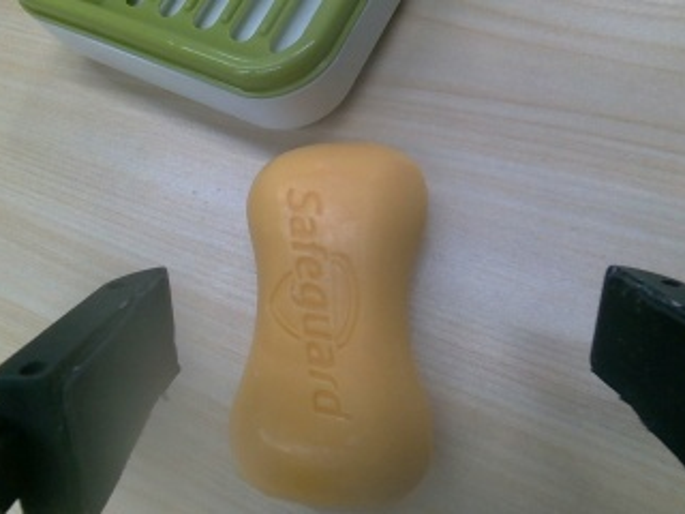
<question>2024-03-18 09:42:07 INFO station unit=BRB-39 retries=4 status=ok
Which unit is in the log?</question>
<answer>The unit is BRB-39.</answer>
<question>Give me the range from the camera to the point at (x=587, y=206).</question>
<answer>It's 135 mm away.</answer>
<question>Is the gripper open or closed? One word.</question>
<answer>Open</answer>
<question>whats closer to the camera the point at (x=65, y=292) or the orange soap at (x=337, y=322)</question>
<answer>That would be the orange soap at (x=337, y=322).</answer>
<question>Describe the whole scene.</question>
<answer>An orange bar of soap with "Safeguard" pressed into it lies on a pale wood-grain surface. Dark gripper fingers are visible at the left and right edges. Part of a green and white slotted dish shows at the top left.</answer>
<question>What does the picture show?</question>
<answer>It shows an orange Safeguard soap bar on a light wood-grain surface between two dark gripper fingers, near a green and white slotted dish.</answer>
<question>Which of these is closer to the viewer: the point at (x=296, y=369) or the point at (x=90, y=350)?</question>
<answer>The point at (x=90, y=350) is closest.</answer>
<question>Compare the depth of the point at (x=232, y=467) and the point at (x=123, y=245); which is closer to the camera?</question>
<answer>The point at (x=232, y=467) is nearer the lens.</answer>
